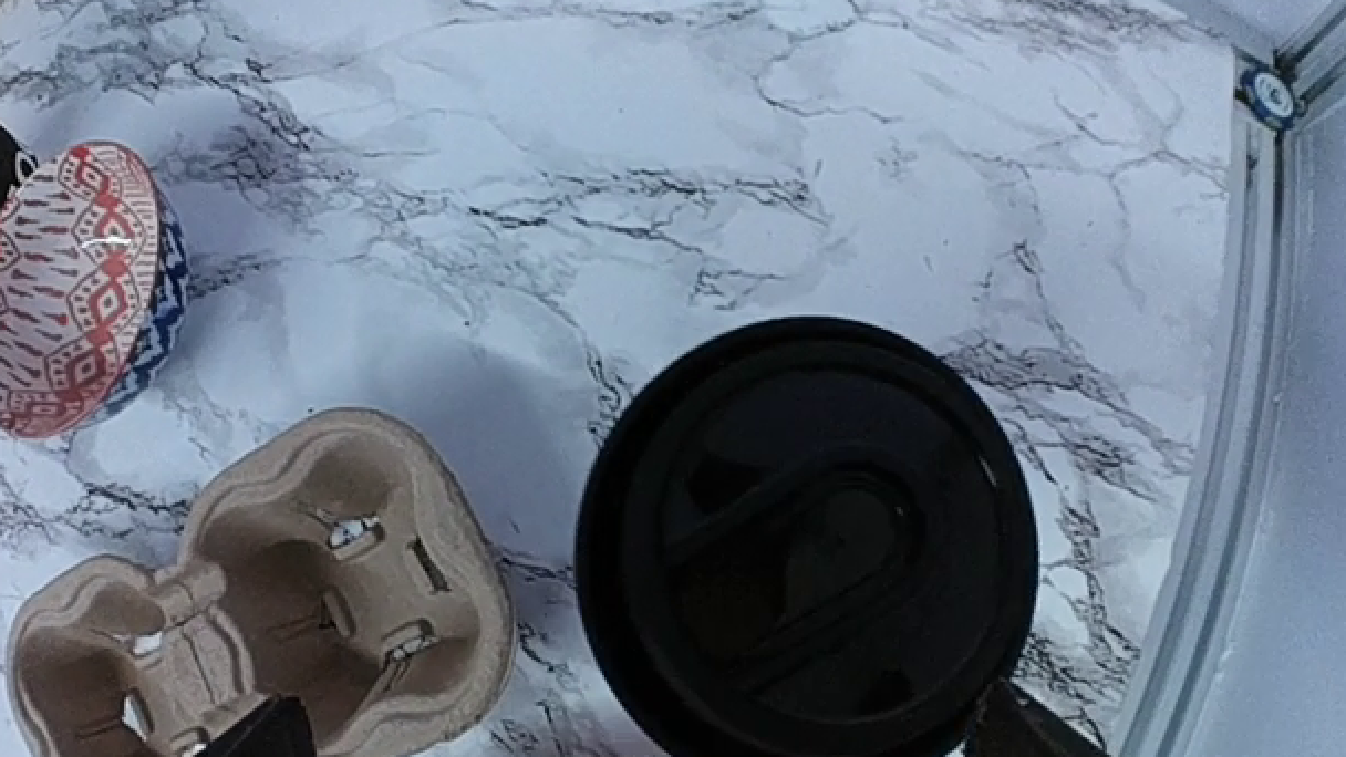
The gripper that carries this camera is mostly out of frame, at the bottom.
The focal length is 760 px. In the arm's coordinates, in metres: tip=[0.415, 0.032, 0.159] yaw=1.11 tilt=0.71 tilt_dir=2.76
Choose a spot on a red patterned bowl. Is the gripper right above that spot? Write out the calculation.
Red patterned bowl: pixel (65, 275)
Spot straight below the gripper: (659, 688)
Gap right in the picture ≈ -0.261 m
Gap up in the picture ≈ 0.134 m
Picture right, in the arm's axes = (cos(yaw), sin(yaw)) = (cos(1.11), sin(1.11)) = (0.445, 0.896)
Picture up, in the arm's axes = (-sin(yaw), cos(yaw)) = (-0.896, 0.445)
Move = gap right × picture right + gap up × picture up = -0.261 × (0.445, 0.896) + 0.134 × (-0.896, 0.445) = (-0.236, -0.174) m
New position = tip + move = (0.415, 0.032) + (-0.236, -0.174) = (0.179, -0.142) m
Length of the move = √((-0.236)² + (-0.174)²) = 0.293 m
Lined up (within 0.02 m)? 0.293 ≥ 0.02, so no
